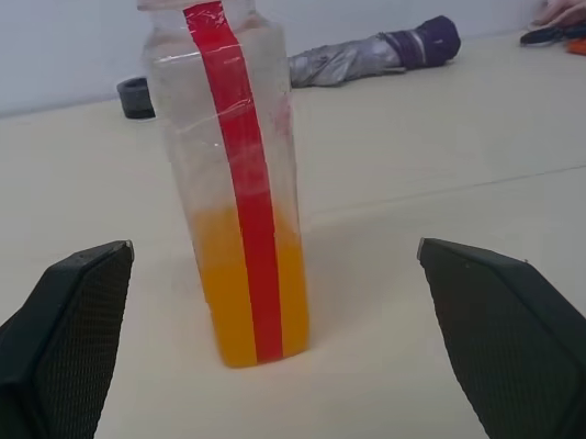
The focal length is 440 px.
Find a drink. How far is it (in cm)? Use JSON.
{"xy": [248, 299], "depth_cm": 17.1}
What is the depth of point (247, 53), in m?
0.129
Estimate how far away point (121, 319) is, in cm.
9.5
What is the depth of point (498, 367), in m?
0.074
